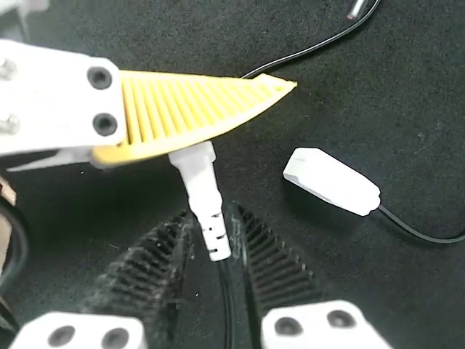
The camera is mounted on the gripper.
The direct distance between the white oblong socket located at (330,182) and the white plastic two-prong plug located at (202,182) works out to 3.5 inches.
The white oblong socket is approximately 0.9 inches in width.
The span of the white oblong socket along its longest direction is 2.1 inches.
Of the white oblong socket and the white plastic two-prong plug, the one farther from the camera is the white oblong socket.
